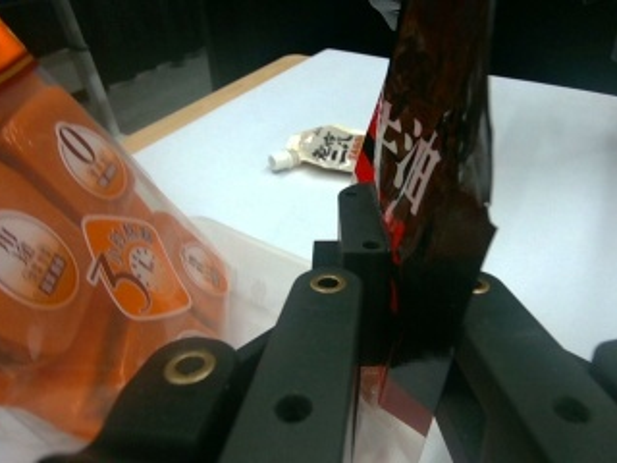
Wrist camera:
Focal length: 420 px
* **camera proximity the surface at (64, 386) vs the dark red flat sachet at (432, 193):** the dark red flat sachet at (432, 193)
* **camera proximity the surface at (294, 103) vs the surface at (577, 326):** the surface at (577, 326)
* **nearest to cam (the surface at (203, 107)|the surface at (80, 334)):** the surface at (80, 334)
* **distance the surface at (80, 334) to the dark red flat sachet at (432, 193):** 131 mm
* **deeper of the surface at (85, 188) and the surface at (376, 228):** the surface at (85, 188)
